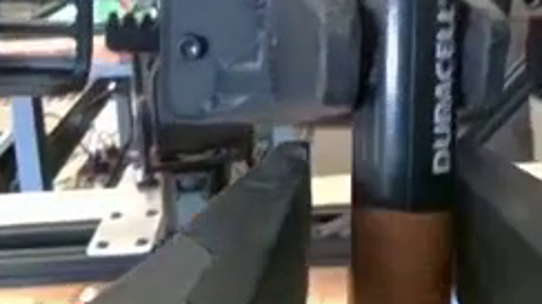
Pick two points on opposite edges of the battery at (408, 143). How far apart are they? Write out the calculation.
Physical size ≈ 1.4 cm
Endpoints: (353, 142), (453, 145)
Size in pixels = √((453 - 353)² + (145 - 142)²) = 100 px
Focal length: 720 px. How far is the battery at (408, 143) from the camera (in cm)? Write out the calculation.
Depth = focal length × physical size / size in pixels = 720 × 1.4 / 100 = 10.1 cm
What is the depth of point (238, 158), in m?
0.56
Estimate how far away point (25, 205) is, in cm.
68.1
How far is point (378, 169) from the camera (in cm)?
9.7
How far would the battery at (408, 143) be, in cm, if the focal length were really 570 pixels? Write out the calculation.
Depth = focal length × physical size / size in pixels = 570 × 1.4 / 100 = 8.0 cm
